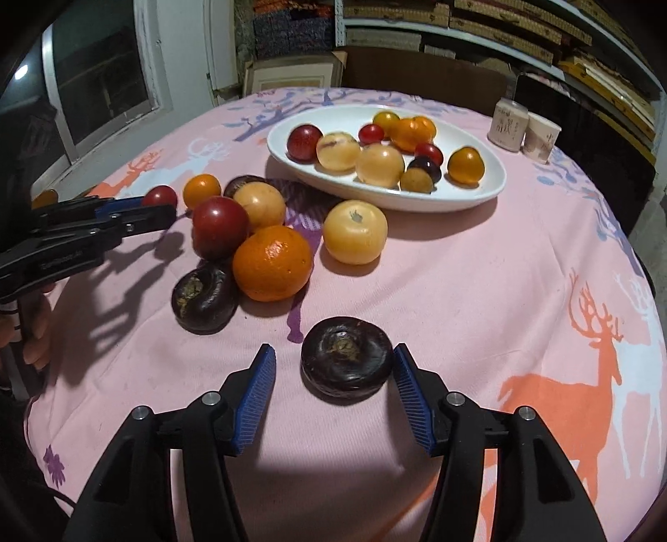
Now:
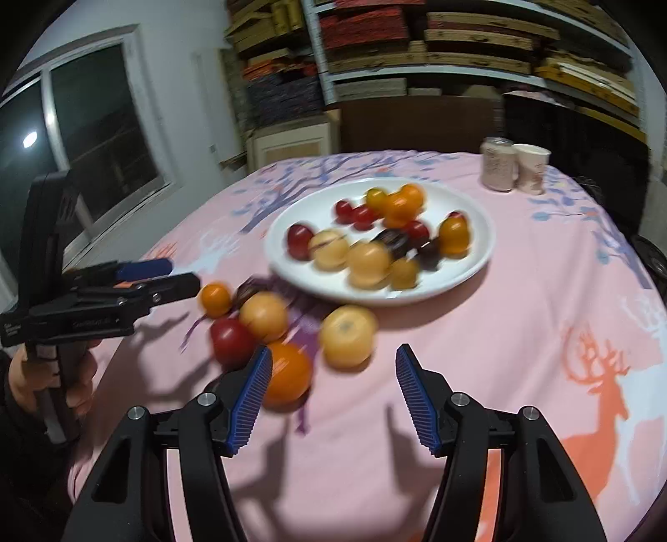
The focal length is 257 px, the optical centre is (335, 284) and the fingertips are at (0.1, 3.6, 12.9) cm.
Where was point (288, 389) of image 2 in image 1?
[283, 282]
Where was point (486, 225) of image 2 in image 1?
[498, 165]
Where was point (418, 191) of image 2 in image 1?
[431, 123]
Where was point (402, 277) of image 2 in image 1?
[416, 182]
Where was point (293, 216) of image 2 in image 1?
[296, 123]
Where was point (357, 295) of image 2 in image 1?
[367, 189]
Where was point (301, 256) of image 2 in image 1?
[305, 156]
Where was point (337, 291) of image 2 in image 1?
[345, 184]
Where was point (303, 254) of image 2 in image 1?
[308, 153]
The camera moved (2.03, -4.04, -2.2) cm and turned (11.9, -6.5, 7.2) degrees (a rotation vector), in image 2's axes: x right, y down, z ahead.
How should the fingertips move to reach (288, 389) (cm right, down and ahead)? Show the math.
Same point in image 1: (283, 282)
Lens distortion: too large to triangulate
Depth ~ 15.3 cm
Right of the camera ~ -3.0 cm
Down from the camera ~ 6.8 cm
From the fingertips = (right, down, depth) - fingertips = (-3.0, 6.8, 15.3) - (0.1, 3.6, 12.9) = (-3.1, 3.2, 2.4) cm
Would closing now pinch that exact spot? no
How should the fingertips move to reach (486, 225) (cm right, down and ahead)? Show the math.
Same point in image 1: (498, 165)
Lens distortion: too large to triangulate
Depth ~ 24.2 cm
Right of the camera ~ 16.5 cm
Down from the camera ~ -6.4 cm
From the fingertips = (right, down, depth) - fingertips = (16.5, -6.4, 24.2) - (0.1, 3.6, 12.9) = (16.4, -10.0, 11.3) cm
Would closing now pinch that exact spot? no
